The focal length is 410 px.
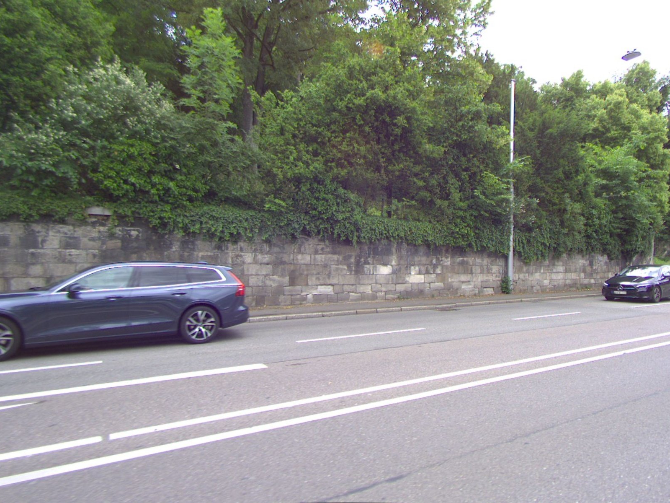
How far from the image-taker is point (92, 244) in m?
9.98

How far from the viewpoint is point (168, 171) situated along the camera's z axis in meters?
10.6

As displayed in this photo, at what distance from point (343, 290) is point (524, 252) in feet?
31.2

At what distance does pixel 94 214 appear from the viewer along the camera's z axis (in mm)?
9991

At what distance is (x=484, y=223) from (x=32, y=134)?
1462cm

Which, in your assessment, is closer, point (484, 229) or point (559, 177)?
point (484, 229)

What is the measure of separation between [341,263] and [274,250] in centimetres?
234

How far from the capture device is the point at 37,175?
31.3 feet

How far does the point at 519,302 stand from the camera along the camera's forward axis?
13723mm

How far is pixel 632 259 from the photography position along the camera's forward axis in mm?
23140

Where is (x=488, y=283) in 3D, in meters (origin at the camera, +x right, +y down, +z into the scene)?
(6.37, 1.26, 16.93)

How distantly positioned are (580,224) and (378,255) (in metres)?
12.2

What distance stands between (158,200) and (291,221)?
3.58 metres

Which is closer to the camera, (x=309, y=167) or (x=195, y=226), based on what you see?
(x=195, y=226)

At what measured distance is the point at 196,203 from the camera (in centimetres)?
1116

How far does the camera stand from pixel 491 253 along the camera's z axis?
1715cm

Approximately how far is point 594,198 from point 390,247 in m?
13.2

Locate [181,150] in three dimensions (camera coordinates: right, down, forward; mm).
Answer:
(-3859, -2443, 10566)

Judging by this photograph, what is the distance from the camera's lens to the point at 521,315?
1050 centimetres

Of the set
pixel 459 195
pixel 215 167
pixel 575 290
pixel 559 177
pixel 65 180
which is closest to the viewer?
pixel 65 180

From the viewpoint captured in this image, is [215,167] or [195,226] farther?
[215,167]

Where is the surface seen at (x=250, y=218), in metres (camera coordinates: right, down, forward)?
(-2.36, -0.89, 11.69)

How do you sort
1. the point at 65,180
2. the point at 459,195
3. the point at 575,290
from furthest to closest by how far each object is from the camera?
the point at 575,290 > the point at 459,195 > the point at 65,180
